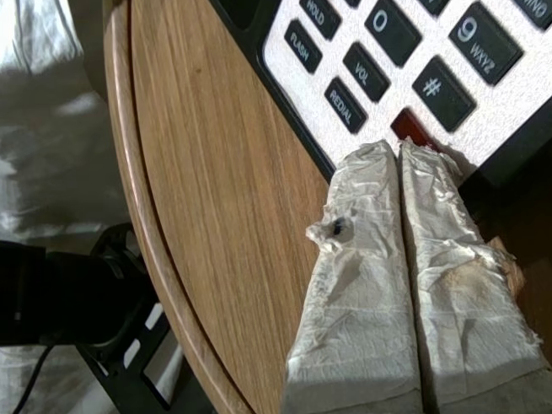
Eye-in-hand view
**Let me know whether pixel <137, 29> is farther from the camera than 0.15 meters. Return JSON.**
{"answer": true}

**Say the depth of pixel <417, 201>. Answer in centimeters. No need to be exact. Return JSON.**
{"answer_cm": 10}

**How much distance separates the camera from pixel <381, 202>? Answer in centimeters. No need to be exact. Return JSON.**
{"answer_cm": 10}

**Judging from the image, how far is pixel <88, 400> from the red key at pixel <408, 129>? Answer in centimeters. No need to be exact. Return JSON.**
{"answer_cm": 83}

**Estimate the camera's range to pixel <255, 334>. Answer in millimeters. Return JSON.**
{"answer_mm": 267}

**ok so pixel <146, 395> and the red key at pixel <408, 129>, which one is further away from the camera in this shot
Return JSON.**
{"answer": "pixel <146, 395>"}

